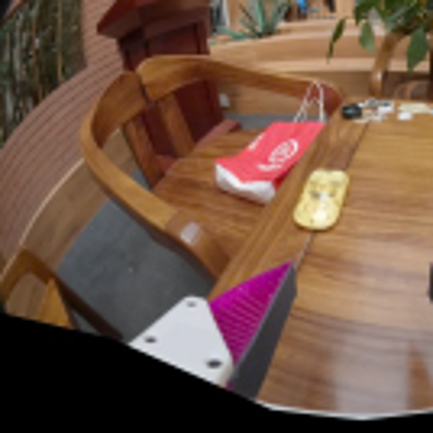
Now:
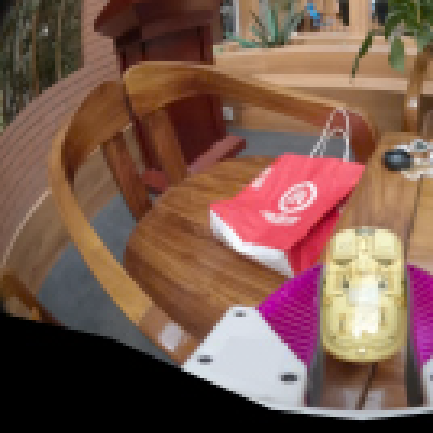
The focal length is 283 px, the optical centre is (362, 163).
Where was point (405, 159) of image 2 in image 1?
[357, 111]
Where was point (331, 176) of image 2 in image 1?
[309, 133]
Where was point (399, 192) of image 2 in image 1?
[349, 131]
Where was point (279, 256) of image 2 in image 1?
[268, 187]
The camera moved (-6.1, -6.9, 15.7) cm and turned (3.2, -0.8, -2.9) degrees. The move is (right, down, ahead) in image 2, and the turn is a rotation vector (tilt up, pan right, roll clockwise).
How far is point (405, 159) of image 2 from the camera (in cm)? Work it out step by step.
In image 1: (357, 111)
Lens distortion: small
With the camera's turn undone = (357, 111) rotated by (-3.2, 0.8, 2.9) degrees = (363, 127)
Shift in x = 363 - 405 = -42 px
Pixels from centre = 363 - 362 = 1 px
Depth = (focal length * move right - pixels from centre * move ahead) / shift = (283 * (-6.1) - 1 * 15.7) / (-42) = (-1726.3 - 15.7) / (-42) = -1742 / (-42) = 41.5 cm
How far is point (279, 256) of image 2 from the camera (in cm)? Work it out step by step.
In image 1: (268, 187)
Lens distortion: too large to triangulate
Depth ≈ 39.4 cm
